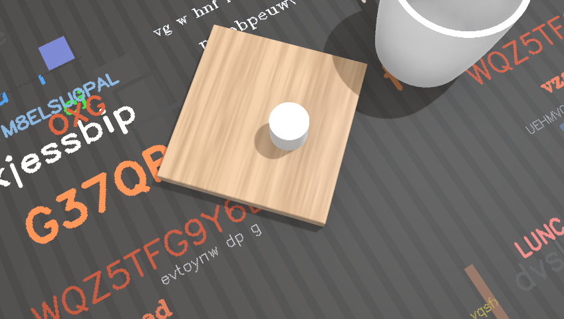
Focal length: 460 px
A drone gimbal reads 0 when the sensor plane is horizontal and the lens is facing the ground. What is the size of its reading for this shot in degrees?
around 17 degrees
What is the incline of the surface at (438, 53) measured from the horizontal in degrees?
around 88 degrees
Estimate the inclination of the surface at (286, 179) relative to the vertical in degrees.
around 90 degrees
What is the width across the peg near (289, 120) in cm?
around 2.3 centimetres
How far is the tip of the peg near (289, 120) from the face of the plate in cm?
around 1.9 centimetres
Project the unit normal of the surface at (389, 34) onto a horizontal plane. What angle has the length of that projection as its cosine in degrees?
around 4 degrees
